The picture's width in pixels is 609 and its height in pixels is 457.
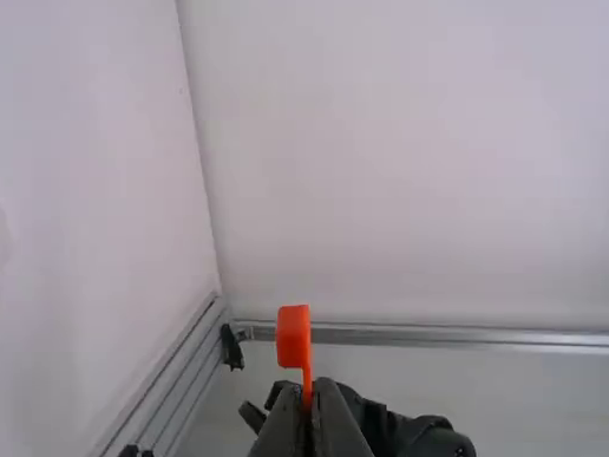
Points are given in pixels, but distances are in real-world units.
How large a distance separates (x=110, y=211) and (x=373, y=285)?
1.773 ft

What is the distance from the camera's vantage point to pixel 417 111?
32.34 inches

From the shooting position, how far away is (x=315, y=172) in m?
0.898

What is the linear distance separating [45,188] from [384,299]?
0.668 metres

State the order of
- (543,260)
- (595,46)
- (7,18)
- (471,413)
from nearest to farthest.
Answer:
(7,18) → (595,46) → (543,260) → (471,413)

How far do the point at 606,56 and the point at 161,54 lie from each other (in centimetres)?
72.7

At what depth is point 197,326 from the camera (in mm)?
864

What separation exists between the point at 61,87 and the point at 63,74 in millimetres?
17

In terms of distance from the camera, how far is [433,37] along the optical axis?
2.537ft

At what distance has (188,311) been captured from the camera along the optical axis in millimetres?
871

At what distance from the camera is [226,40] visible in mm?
847

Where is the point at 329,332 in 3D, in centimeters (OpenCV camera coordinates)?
(5.4, 22.0, 97.1)

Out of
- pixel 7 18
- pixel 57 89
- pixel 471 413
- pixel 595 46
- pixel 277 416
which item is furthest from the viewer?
pixel 471 413

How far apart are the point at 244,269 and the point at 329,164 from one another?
300 millimetres

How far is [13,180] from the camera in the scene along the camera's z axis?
0.475m

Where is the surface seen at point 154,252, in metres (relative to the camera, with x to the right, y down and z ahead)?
(-0.244, 0.039, 0.748)

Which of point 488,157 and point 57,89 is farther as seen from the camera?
point 488,157

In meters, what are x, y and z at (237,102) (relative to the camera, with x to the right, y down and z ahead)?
(-0.127, -0.240, 0.881)

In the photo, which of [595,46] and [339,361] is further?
[339,361]

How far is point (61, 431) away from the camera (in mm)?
534

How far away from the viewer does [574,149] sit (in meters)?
0.792

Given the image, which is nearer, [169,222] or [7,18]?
[7,18]

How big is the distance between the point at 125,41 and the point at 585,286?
35.81 inches
